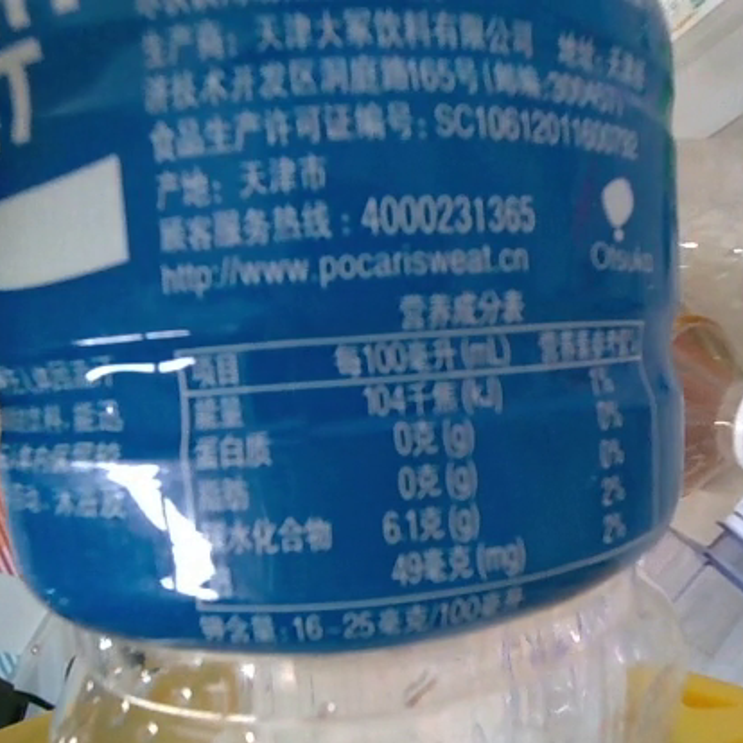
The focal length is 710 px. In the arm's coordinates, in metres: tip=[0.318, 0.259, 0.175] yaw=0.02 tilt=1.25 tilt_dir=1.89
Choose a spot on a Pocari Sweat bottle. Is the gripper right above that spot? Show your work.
Pocari Sweat bottle: pixel (318, 305)
Spot straight below the gripper: (428, 698)
Error right in the picture ≈ 0.034 m (as if seen from straight overhead; perspective puts the point's pixel left of the landing spot)
Error up in the picture ≈ 0.010 m
Picture right, in the arm's axes = (cos(yaw), sin(yaw)) = (cos(0.02), sin(0.02)) = (1.000, 0.020)
Picture up, in the arm's axes = (-sin(yaw), cos(yaw)) = (-0.020, 1.000)
Move = error right × picture right + error up × picture up = 0.034 × (1.000, 0.020) + 0.010 × (-0.020, 1.000) = (0.034, 0.011) m
New position = tip + move = (0.318, 0.259) + (0.034, 0.011) = (0.352, 0.270) m
Length of the move = √(0.034² + 0.011²) = 0.036 m
Lined up (within 0.02 m)? 0.036 ≥ 0.02, so no
